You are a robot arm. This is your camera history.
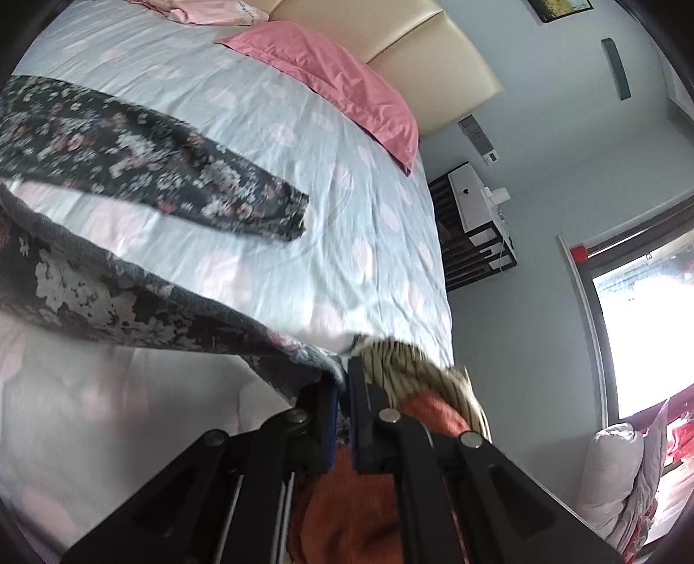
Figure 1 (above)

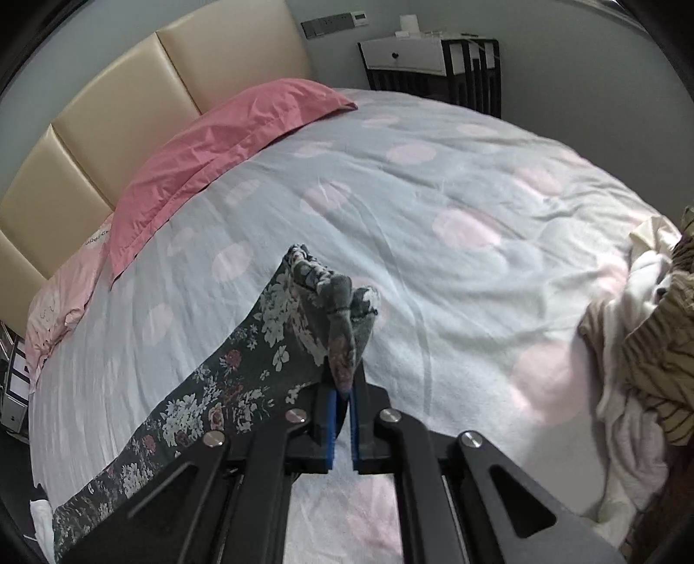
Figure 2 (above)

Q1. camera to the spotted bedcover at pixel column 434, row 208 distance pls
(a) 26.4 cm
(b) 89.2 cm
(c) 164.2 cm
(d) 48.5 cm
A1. (a)

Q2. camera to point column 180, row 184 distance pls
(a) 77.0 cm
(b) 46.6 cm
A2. (b)

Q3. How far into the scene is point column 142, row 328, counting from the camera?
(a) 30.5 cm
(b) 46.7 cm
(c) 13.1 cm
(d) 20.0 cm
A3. (a)

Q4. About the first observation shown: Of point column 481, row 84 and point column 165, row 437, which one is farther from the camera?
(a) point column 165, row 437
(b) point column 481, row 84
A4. (b)

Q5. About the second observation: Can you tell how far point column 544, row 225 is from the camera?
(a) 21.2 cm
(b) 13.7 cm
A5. (a)

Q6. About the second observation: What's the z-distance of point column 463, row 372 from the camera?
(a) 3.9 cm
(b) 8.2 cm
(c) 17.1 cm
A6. (c)

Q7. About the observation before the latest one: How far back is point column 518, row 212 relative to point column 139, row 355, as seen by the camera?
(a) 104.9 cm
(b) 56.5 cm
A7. (a)

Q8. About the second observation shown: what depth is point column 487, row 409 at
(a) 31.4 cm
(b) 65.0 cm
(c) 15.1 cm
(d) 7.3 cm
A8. (c)

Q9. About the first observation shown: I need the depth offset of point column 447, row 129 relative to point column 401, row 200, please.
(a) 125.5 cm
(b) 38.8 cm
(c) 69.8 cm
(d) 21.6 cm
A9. (b)

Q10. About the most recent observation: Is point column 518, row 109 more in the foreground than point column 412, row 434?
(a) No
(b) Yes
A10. (a)

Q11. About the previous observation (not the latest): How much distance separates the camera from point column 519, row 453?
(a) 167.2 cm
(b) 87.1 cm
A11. (b)

